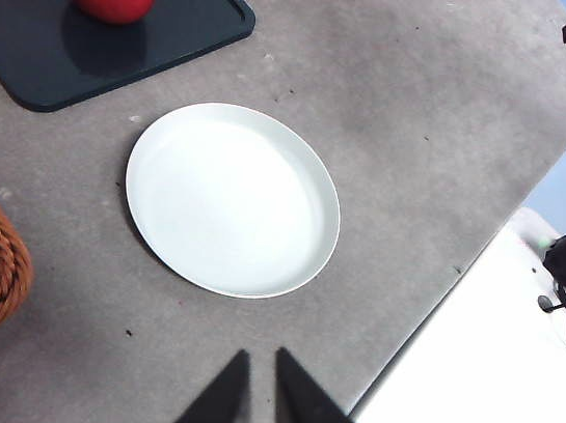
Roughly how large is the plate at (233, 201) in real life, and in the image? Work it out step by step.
Actual span ~ 18.8 cm
Edge pixels: (133, 151), (333, 250)
Span in pixels = sqrt((333 - 133)**2 + (250 - 151)**2) = 223 px
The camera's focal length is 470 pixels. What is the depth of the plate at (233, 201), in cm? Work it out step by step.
Distance = focal length * actual span / span in pixels = 470 * 18.8 / 223 = 39.6 cm
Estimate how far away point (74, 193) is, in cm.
36.5
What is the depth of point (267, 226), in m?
0.412
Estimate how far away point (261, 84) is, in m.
0.485
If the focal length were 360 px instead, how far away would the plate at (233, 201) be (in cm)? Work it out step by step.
Distance = focal length * actual span / span in pixels = 360 * 18.8 / 223 = 30.3 cm
